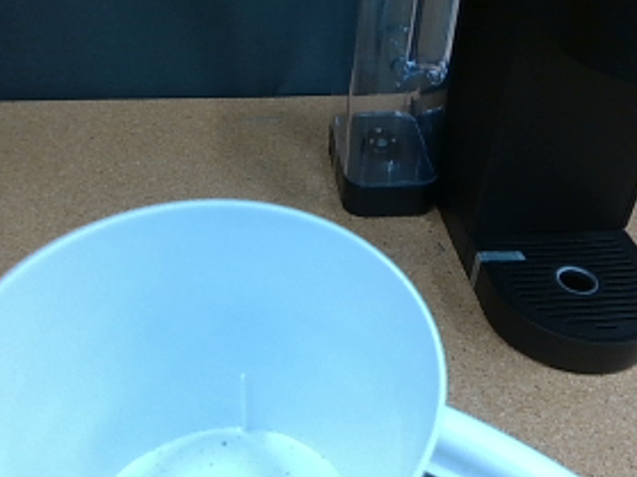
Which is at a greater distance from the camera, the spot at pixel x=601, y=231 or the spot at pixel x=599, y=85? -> spot at pixel x=601, y=231
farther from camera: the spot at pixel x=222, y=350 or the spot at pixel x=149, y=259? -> spot at pixel x=222, y=350
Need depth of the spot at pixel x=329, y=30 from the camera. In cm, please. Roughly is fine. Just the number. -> 70
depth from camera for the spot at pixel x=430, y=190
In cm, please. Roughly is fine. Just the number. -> 56
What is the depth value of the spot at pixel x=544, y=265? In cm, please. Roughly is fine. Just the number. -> 48
